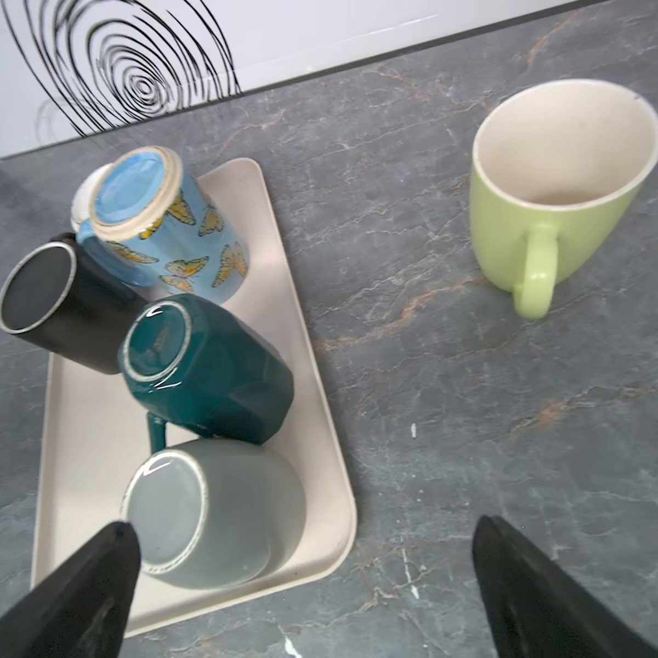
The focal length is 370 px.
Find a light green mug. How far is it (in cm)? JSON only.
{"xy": [559, 188], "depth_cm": 23.7}
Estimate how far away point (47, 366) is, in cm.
40.3
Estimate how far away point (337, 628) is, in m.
0.227
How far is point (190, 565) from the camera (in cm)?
17.2
